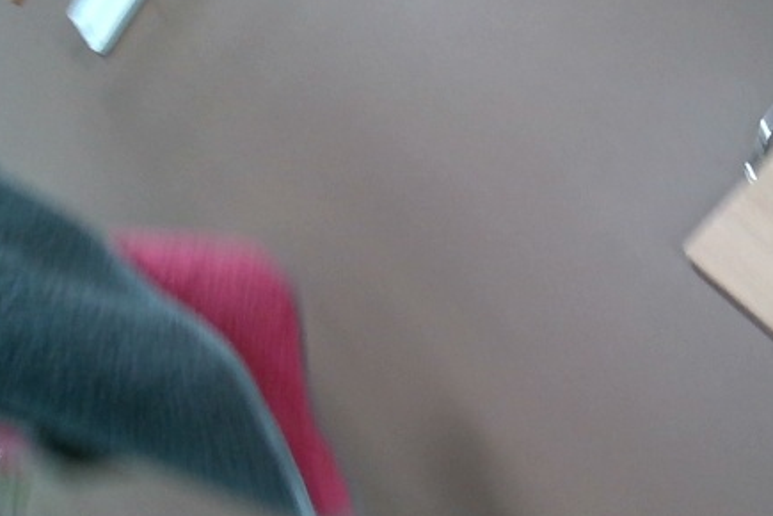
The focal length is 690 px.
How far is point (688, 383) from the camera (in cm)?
44.2
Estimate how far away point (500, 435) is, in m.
0.499
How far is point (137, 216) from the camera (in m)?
0.753
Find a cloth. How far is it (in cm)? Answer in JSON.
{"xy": [77, 349], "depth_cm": 24.6}
